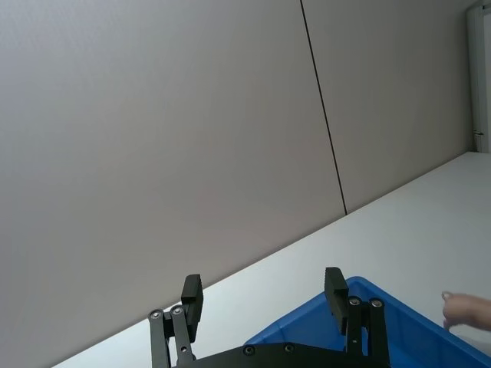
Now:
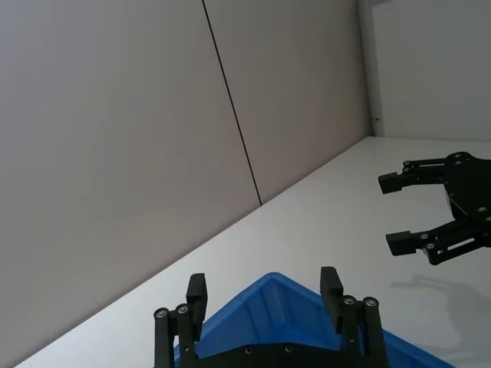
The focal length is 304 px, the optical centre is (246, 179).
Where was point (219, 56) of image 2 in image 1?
[317, 74]
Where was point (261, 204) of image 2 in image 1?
[346, 213]
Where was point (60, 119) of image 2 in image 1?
[187, 131]
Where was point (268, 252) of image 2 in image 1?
[351, 259]
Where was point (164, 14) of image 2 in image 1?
[272, 40]
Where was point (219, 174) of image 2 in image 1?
[310, 181]
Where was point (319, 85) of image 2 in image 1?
[416, 98]
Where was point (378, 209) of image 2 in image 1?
[474, 230]
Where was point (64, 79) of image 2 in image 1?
[192, 98]
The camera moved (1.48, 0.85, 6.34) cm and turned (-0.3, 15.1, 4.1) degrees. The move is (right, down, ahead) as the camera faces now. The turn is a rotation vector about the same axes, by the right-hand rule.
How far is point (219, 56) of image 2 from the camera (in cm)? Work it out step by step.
Same point in image 1: (317, 74)
Lens distortion: small
Corrected for the turn = (317, 74) rotated by (0.3, -15.1, -4.1) degrees = (228, 73)
Parallax in y = 73 − 56 = 17 px
Pixels from centre = 73 − 179 = -106 px
Depth = (focal length × move down − pixels from centre × move ahead) ÷ parallax = (304 × 0.85 − (-106) × 6.34) ÷ 17 = (258.4 − (-672.04)) ÷ 17 = 930.44 ÷ 17 = 54.7 cm
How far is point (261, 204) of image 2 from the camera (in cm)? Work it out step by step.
Same point in image 1: (346, 213)
Lens distortion: small
Corrected for the turn = (346, 213) rotated by (0.3, -15.1, -4.1) degrees = (265, 206)
Parallax in x = 265 − 261 = 4 px, too small to triangulate
Depth ≈ 65.9 cm
